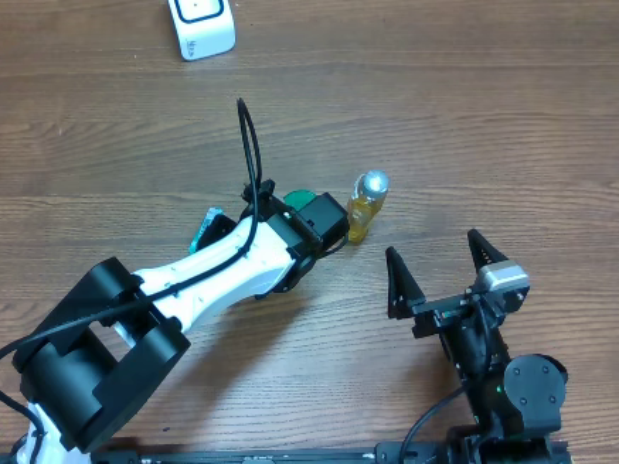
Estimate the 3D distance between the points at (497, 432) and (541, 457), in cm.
5.7
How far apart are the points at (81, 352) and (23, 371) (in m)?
0.048
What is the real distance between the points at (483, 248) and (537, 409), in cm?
20.4
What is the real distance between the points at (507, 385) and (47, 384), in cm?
40.5
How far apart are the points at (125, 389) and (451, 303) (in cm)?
38.2
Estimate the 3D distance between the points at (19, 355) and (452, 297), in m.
0.442
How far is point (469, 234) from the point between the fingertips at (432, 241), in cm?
4.7
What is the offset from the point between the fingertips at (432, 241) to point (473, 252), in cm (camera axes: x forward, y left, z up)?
0.9, -5.1, -1.4
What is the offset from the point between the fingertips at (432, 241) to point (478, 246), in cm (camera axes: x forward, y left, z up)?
0.4, -5.4, -0.7
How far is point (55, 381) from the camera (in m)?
0.476
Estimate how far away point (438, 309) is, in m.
0.679
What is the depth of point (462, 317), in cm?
67.8
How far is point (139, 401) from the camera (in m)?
0.472
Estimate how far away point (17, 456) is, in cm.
65.1
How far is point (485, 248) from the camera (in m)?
0.729
